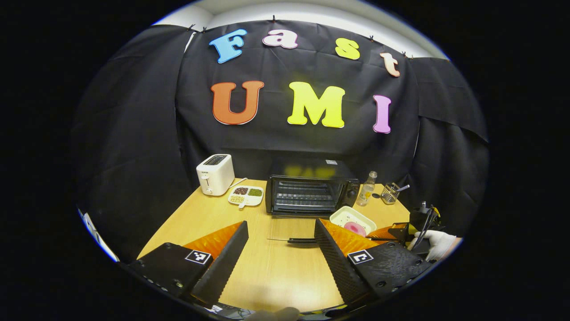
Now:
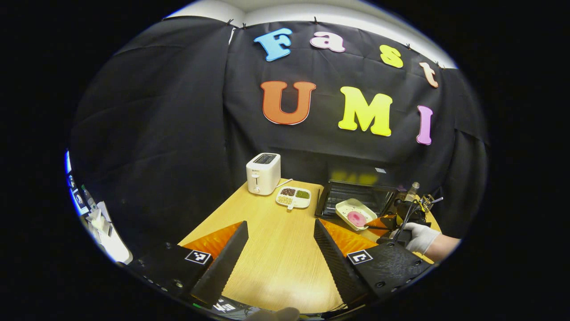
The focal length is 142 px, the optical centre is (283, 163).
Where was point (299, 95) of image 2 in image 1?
[248, 94]
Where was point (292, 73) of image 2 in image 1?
[241, 73]
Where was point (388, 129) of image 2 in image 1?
[340, 120]
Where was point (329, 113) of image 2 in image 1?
[278, 109]
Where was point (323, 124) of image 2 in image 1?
[272, 121]
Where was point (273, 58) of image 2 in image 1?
[224, 59]
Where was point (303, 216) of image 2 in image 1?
[255, 214]
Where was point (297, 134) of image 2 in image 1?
[248, 133]
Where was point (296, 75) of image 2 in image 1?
[245, 74]
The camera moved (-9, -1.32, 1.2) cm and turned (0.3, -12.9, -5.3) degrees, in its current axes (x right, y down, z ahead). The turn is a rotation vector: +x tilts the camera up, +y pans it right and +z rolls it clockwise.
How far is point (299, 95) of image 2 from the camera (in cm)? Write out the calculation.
Same point in image 1: (248, 94)
Lens distortion: too large to triangulate
Depth: about 70.7 cm
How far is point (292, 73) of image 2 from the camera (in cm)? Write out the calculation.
Same point in image 1: (241, 73)
Lens distortion: too large to triangulate
Depth: about 66.9 cm
